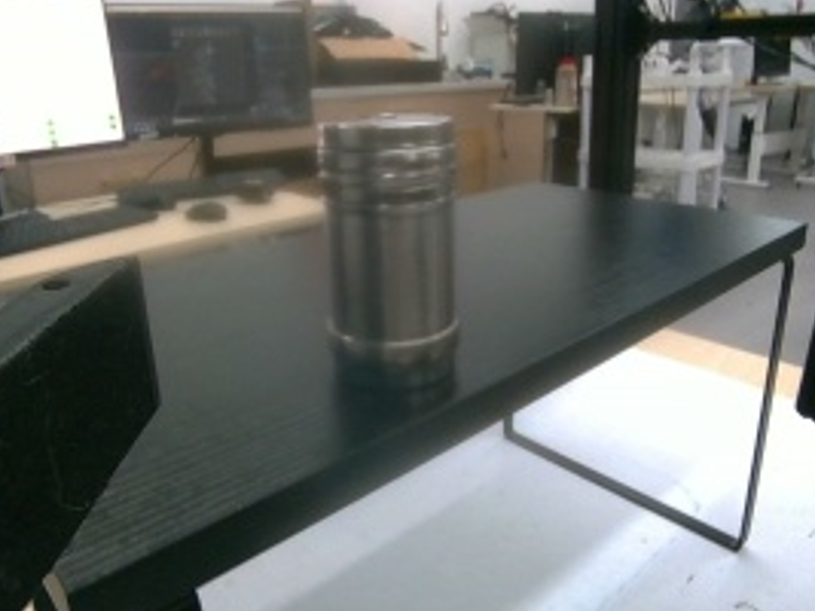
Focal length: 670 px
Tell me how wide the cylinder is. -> 36mm
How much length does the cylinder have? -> 80mm
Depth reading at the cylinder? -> 183mm
